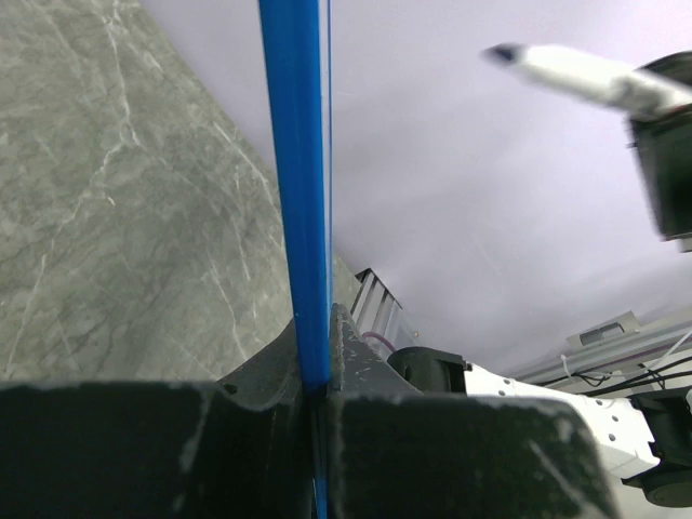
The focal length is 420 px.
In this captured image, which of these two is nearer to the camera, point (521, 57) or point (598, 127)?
point (521, 57)

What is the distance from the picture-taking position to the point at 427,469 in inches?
1.22

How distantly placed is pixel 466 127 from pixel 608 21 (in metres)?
0.18

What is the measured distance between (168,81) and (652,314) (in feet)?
2.47

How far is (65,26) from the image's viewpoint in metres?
0.42

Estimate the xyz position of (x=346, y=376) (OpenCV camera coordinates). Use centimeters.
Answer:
(0.0, 2.3, 8.3)

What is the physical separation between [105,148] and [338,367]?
397 mm

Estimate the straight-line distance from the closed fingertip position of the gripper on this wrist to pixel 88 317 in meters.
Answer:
0.24

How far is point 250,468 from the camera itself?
0.164 feet

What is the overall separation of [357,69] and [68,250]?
15.73 inches

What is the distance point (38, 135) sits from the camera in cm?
34.5

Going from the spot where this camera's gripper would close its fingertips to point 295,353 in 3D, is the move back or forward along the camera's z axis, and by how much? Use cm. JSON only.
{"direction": "back", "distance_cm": 5.3}

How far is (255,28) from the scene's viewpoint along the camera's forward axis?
552 millimetres

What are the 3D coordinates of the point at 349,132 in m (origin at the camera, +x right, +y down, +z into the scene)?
(0.007, -0.180, 0.586)

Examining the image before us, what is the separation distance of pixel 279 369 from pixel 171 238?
0.36m

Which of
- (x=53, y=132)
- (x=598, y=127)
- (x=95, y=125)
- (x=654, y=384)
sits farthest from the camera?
(x=654, y=384)

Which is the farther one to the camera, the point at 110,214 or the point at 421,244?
the point at 421,244

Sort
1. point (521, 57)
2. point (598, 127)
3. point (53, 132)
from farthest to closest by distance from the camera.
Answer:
1. point (598, 127)
2. point (53, 132)
3. point (521, 57)

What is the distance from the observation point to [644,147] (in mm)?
128

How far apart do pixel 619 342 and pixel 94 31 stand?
805mm

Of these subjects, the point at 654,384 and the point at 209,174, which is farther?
the point at 654,384

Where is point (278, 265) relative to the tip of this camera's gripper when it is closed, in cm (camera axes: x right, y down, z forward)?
(-7.5, -1.4, 36.7)

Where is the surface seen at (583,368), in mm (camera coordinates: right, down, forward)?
(371, 164, 651)

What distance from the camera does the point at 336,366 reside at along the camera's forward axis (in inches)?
3.51

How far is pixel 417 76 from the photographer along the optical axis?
20.91 inches

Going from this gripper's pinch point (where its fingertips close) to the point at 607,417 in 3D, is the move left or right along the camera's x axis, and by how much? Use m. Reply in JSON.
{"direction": "right", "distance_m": 0.253}

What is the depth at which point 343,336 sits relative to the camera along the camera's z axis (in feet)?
0.35
